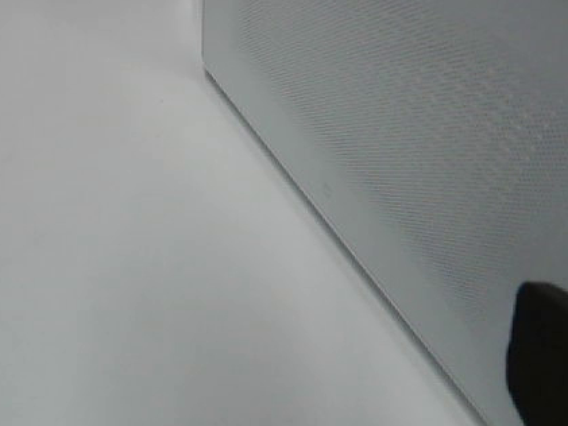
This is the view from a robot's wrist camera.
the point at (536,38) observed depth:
24.8 cm
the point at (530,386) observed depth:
12.0 cm
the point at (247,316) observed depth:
41.5 cm
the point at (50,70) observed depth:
52.8 cm
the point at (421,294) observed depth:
39.1 cm
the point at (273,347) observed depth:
40.4 cm
